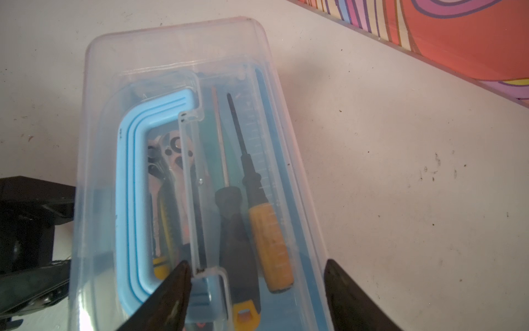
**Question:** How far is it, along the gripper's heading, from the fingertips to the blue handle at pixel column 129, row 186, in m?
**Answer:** 0.035 m.

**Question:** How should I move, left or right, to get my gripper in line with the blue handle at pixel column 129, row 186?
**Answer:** Left.

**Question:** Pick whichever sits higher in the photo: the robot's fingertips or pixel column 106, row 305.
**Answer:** The robot's fingertips.

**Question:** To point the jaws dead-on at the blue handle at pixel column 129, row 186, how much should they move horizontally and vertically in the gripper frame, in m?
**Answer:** 0.075 m to the left / 0.025 m up.

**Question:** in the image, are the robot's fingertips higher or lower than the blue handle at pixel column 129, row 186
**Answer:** Lower.

